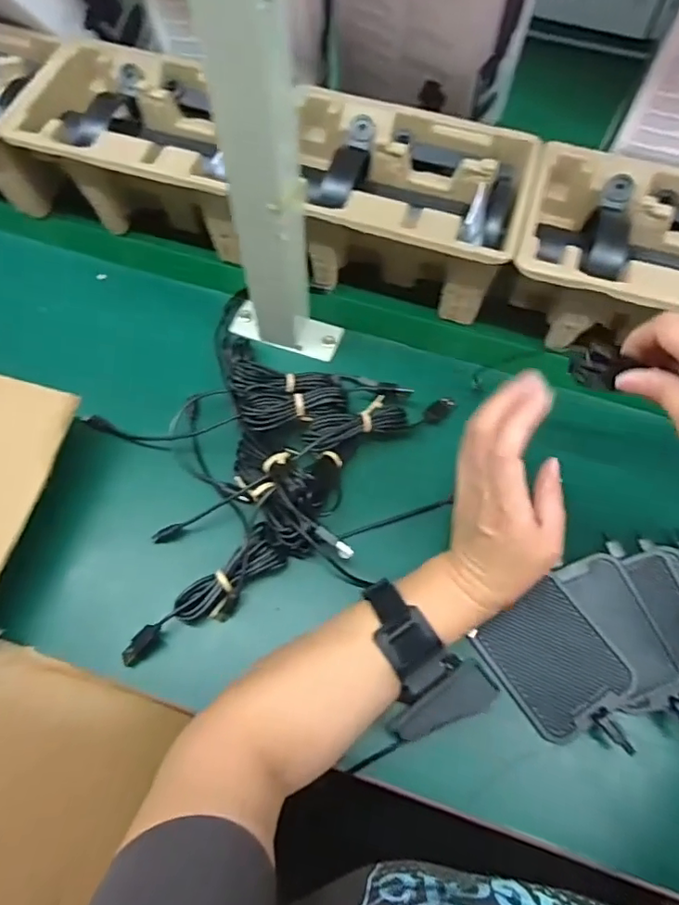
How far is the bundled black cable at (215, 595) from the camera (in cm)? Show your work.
Edges: (125, 666), (268, 537)
Real span ≈ 14.4 cm
Apparent span = √((268 - 125)² + (666 - 537)²) = 193 px
Focal length ≈ 560 px
Depth = focal length · real span / apparent span = 560 · 14.4 / 193 = 41.8 cm
